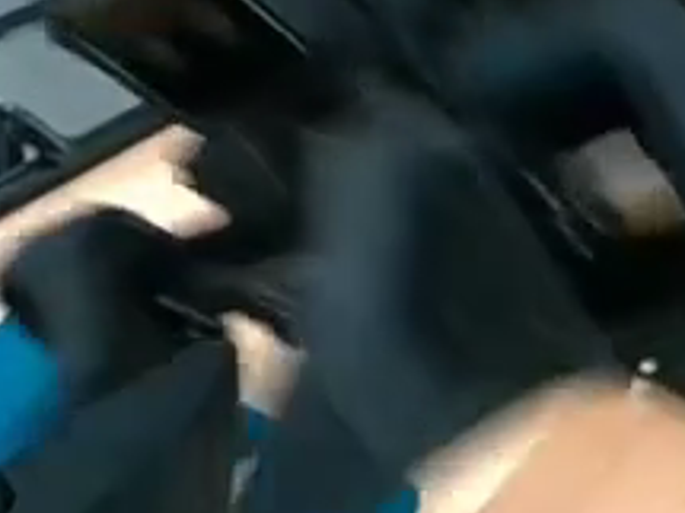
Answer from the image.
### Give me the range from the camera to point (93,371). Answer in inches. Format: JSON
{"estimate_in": 10.0}

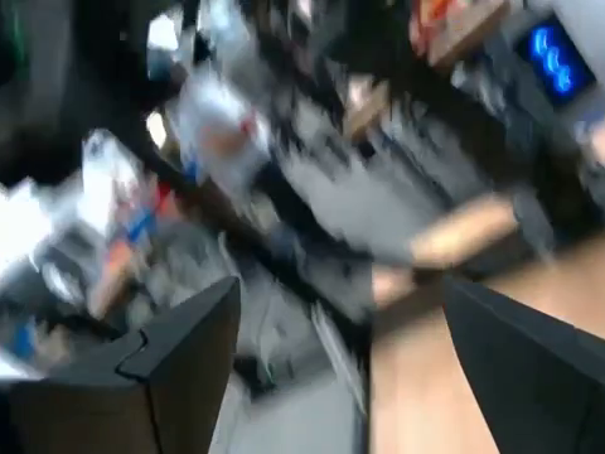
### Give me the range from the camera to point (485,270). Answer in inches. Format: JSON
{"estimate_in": 21.9}

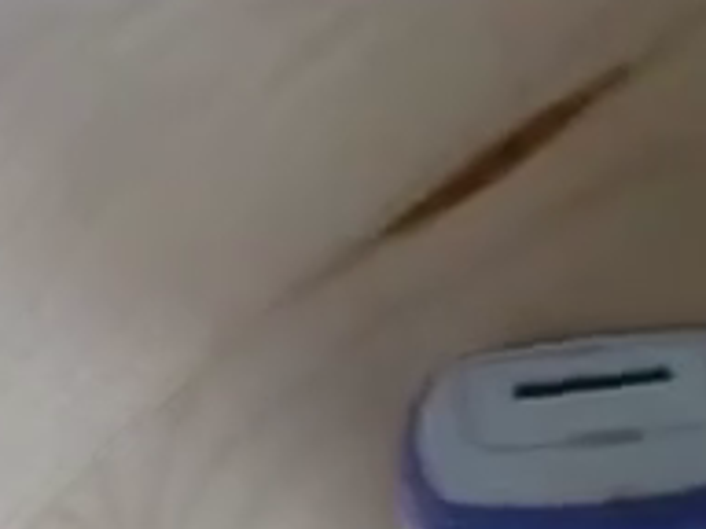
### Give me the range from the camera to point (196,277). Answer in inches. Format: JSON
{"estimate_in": 3.9}

